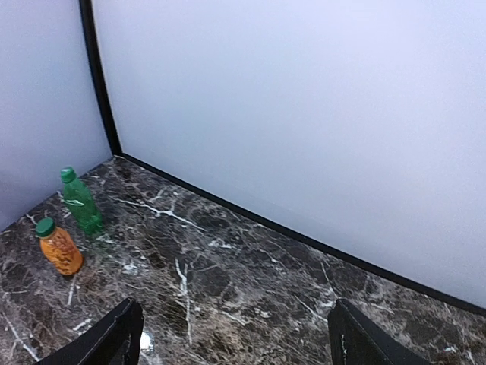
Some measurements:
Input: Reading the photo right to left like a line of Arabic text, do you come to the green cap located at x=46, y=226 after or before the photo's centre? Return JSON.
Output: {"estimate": "after"}
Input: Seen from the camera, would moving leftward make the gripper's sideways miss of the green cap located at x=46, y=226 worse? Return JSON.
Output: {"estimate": "no"}
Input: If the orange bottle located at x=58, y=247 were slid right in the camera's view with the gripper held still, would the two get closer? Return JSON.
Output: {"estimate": "yes"}
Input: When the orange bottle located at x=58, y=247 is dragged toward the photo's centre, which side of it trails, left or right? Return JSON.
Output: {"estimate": "left"}
